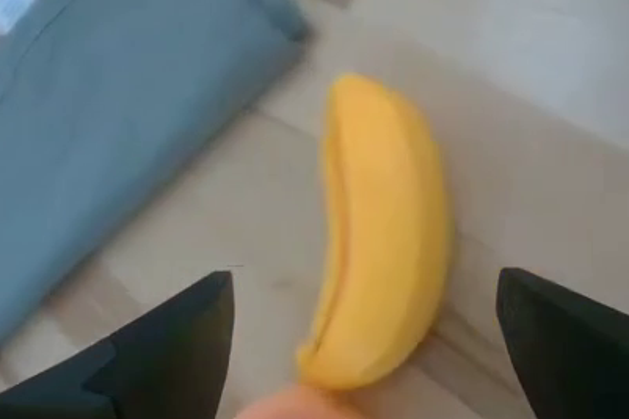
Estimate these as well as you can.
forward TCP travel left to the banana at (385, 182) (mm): 34
